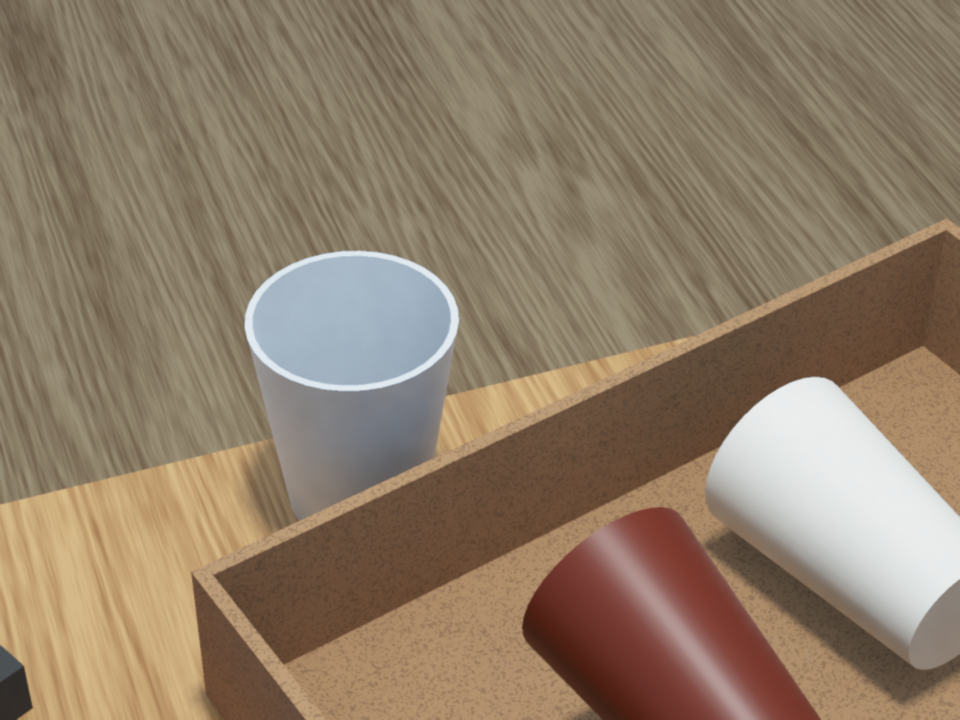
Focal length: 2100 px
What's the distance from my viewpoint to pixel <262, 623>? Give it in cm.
84.9 centimetres
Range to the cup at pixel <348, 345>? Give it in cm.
93.9 centimetres
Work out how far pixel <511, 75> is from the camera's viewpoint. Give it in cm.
256.1 centimetres
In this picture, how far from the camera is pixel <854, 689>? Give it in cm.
86.7 centimetres
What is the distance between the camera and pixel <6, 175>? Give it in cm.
240.1 centimetres
